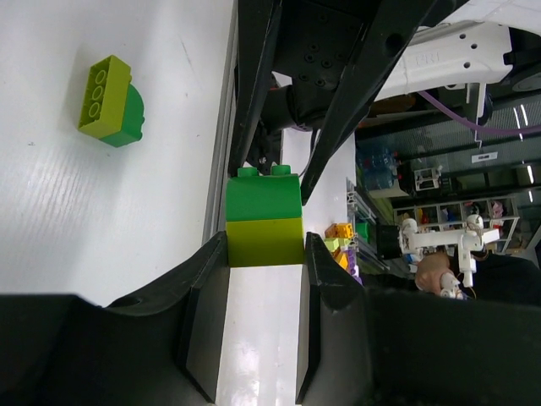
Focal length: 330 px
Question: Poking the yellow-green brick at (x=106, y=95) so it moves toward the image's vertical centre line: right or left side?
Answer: left

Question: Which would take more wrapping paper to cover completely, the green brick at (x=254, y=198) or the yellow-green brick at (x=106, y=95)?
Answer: the yellow-green brick

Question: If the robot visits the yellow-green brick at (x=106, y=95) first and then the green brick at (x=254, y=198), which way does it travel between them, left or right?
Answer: right

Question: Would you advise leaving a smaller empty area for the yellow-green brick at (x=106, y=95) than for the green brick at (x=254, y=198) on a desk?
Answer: no

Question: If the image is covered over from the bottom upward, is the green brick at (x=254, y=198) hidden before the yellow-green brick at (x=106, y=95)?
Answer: yes

